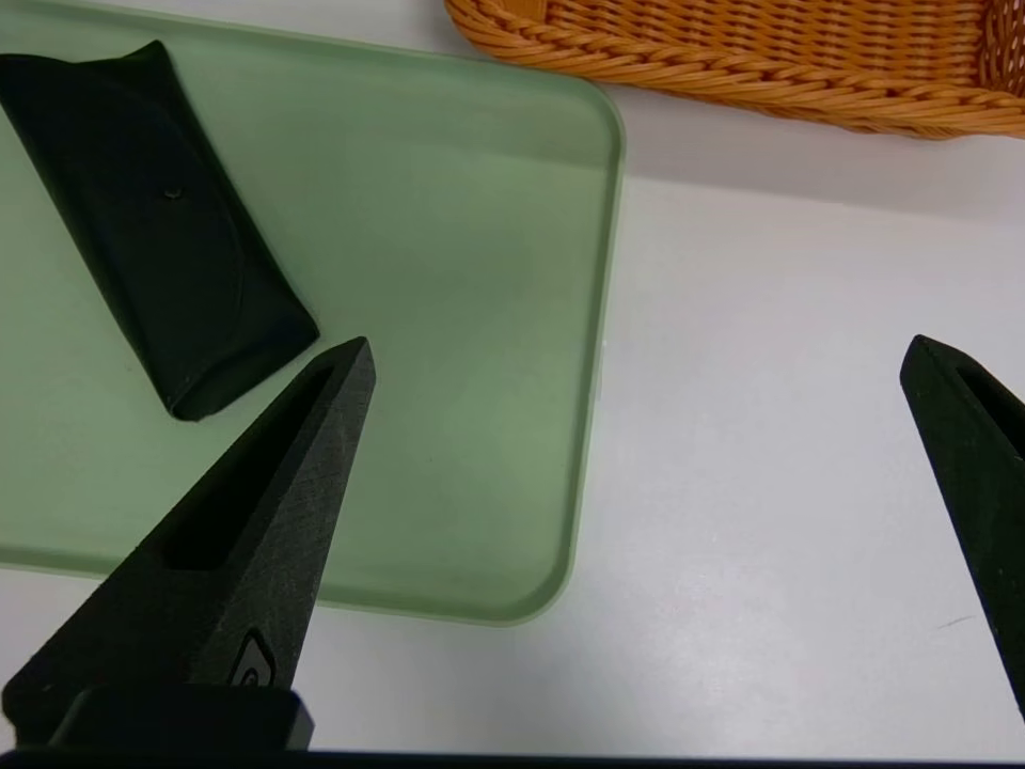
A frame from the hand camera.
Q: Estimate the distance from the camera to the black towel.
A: about 305 millimeters
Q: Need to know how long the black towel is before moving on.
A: about 167 millimeters
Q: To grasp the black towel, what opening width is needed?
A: about 72 millimeters
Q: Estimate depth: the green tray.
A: about 347 millimeters
